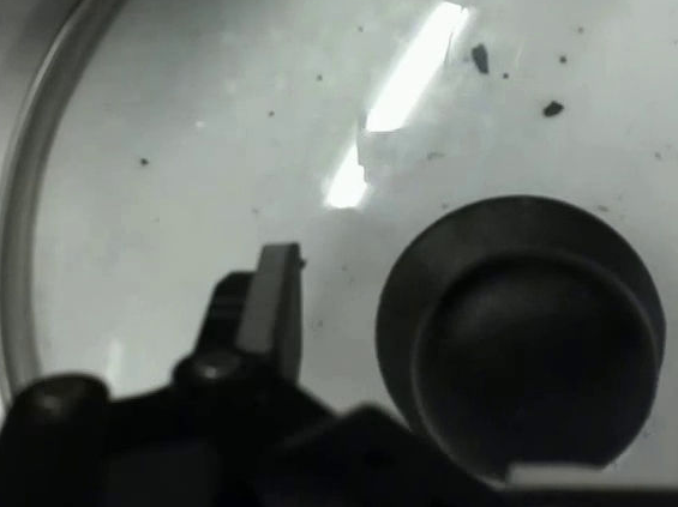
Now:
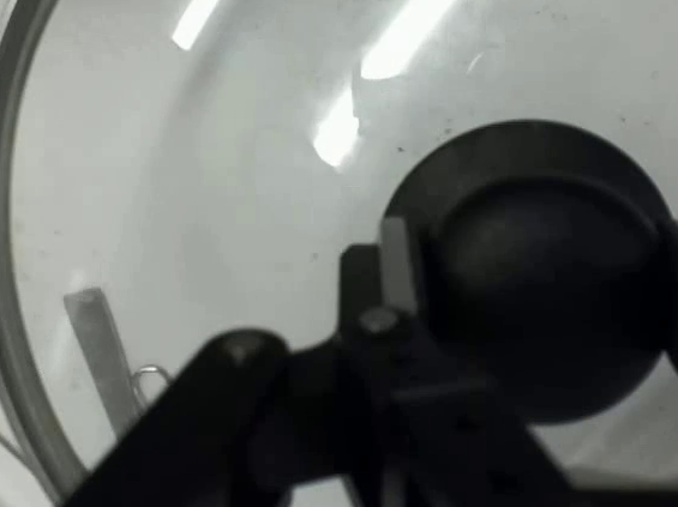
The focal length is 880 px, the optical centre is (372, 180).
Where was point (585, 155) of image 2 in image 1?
moved
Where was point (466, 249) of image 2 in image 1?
moved
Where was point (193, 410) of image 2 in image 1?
on the gripper
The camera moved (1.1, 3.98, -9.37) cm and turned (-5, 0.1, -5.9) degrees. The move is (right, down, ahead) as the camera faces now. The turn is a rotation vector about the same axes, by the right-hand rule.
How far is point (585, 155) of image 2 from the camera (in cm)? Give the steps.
In image 1: it moved, so can't triangulate
Depth ≈ 15.9 cm
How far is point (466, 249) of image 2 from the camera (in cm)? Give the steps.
In image 1: it moved, so can't triangulate
Depth ≈ 15.0 cm
